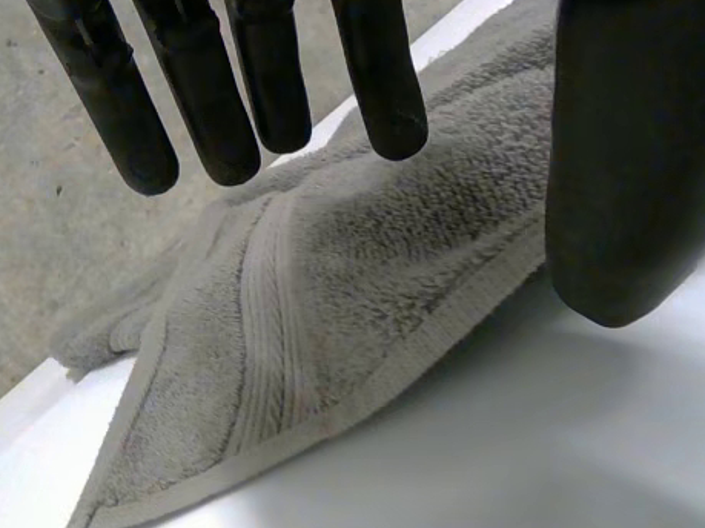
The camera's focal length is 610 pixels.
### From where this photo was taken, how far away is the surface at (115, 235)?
523 mm.

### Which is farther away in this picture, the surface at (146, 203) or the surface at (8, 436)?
The surface at (146, 203).

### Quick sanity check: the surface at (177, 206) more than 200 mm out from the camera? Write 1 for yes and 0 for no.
1

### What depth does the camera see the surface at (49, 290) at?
502 mm.

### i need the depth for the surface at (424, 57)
594 mm.

